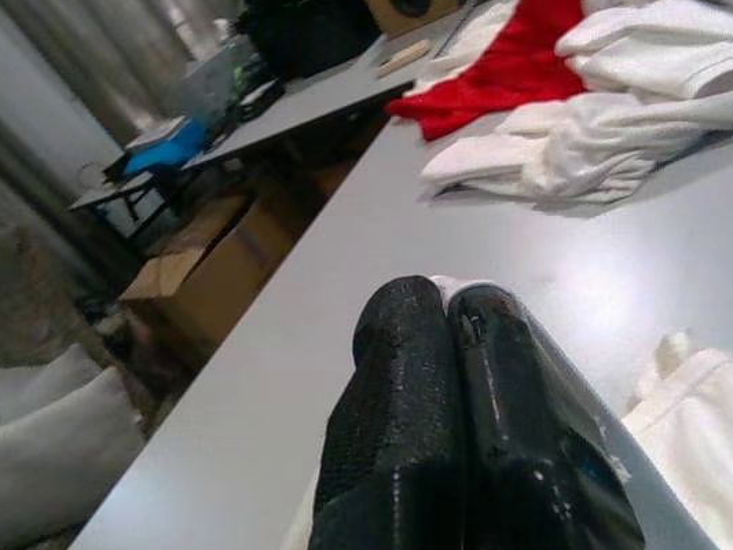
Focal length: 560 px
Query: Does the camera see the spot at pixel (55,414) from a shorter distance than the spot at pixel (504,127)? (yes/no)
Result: no
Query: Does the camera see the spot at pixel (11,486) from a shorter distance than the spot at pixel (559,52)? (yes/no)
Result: no
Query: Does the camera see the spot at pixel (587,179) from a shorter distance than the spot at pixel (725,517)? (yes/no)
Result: no
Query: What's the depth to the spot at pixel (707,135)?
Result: 48.5 cm
